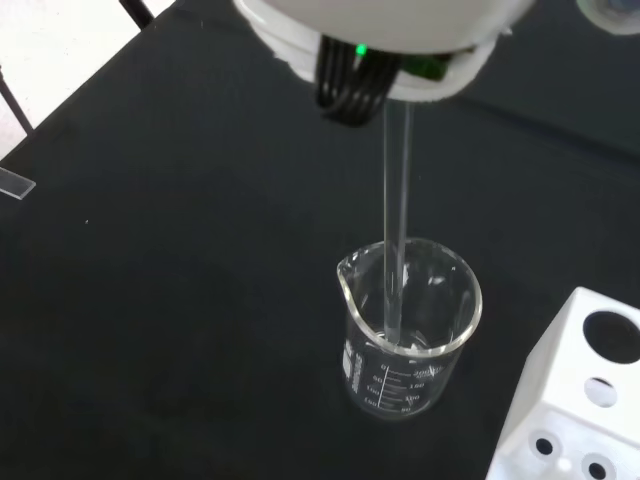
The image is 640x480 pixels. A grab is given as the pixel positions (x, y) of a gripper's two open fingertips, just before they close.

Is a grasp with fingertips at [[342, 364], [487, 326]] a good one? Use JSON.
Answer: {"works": true}

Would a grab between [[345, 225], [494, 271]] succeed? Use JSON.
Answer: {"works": false, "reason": "slips"}

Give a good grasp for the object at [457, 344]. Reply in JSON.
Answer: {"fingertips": [[319, 297], [483, 342]]}

